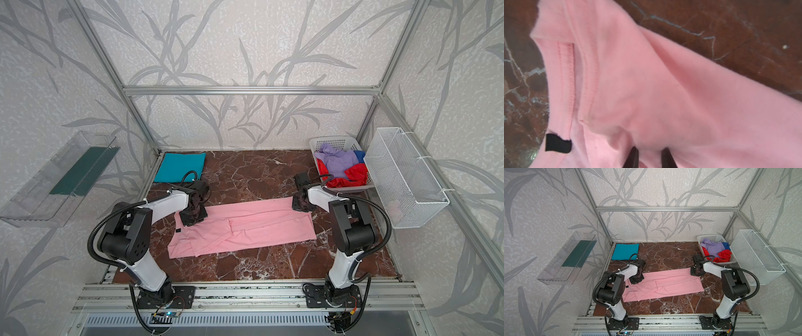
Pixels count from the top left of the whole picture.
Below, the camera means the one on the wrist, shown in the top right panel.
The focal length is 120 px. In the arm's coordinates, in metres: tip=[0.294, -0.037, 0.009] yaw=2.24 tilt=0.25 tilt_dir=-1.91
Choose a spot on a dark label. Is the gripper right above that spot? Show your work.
Dark label: pixel (558, 146)
Going straight down, the gripper lands at: (648, 154)
Offset right in the picture ≈ -0.081 m
Offset up in the picture ≈ -0.004 m
Picture right, in the arm's axes = (cos(yaw), sin(yaw)) = (cos(2.24), sin(2.24)) = (-0.620, 0.784)
Picture up, in the arm's axes = (-sin(yaw), cos(yaw)) = (-0.784, -0.620)
Move = offset right × picture right + offset up × picture up = -0.081 × (-0.620, 0.784) + (-0.004) × (-0.784, -0.620) = (0.053, -0.061) m
Target = tip + move = (0.294, -0.037) + (0.053, -0.061) = (0.347, -0.098) m
Distance to move = √(0.053² + (-0.061)²) = 0.081 m
Lined up (within 0.02 m)? 0.081 ≥ 0.02, so no
